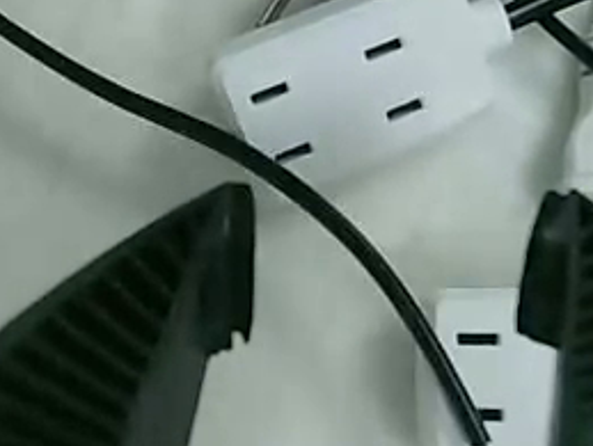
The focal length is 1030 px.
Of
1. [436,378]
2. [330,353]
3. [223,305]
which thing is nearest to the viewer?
[223,305]

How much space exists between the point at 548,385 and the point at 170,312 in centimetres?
8.1

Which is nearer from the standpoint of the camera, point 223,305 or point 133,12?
point 223,305

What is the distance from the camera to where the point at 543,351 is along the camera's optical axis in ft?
0.565

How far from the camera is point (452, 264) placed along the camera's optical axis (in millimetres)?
197

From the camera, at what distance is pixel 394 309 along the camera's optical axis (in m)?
0.179

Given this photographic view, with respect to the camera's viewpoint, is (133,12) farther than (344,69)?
Yes

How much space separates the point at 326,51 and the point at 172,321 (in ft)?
0.271

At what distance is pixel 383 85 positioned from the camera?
18.3 centimetres

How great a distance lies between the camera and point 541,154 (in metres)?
0.200

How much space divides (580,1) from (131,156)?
0.095 metres

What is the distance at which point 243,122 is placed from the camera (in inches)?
7.15

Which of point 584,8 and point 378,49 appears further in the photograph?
point 584,8

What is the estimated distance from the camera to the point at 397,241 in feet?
0.653

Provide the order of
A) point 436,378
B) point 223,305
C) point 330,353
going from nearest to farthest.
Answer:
1. point 223,305
2. point 436,378
3. point 330,353

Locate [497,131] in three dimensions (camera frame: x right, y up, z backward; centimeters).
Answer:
(4.0, 1.8, -20.2)

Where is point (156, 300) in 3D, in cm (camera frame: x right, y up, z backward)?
(-1.5, -0.8, -11.3)

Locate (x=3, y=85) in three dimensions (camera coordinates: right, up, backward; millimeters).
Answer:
(-61, 29, -216)

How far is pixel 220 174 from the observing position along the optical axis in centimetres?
20.6

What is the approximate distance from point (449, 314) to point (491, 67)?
47 millimetres

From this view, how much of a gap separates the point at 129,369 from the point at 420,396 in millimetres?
85

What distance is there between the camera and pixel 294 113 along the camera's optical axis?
0.182m

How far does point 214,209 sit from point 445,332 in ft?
0.199
